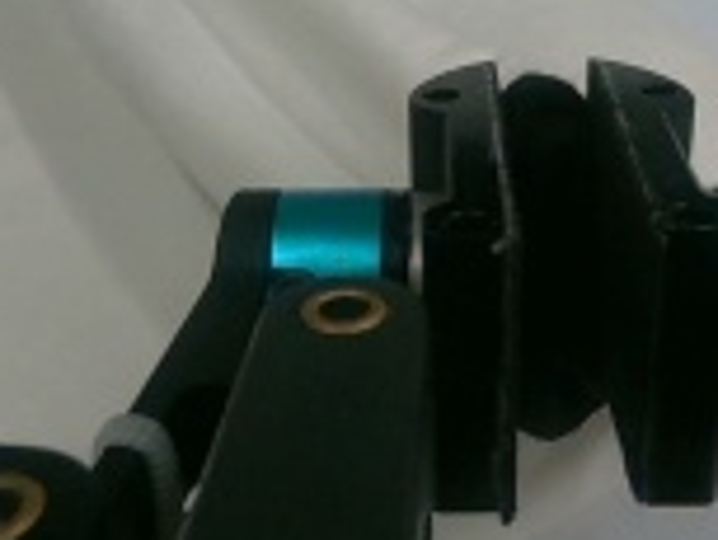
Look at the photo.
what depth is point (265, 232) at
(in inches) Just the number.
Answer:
3.5
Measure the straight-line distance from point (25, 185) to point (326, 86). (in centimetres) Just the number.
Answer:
5.8
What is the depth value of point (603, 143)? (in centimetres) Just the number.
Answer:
9.7
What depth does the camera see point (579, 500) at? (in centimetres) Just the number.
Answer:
14.7
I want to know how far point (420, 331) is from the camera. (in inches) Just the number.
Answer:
2.8
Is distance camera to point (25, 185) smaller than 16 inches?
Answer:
Yep
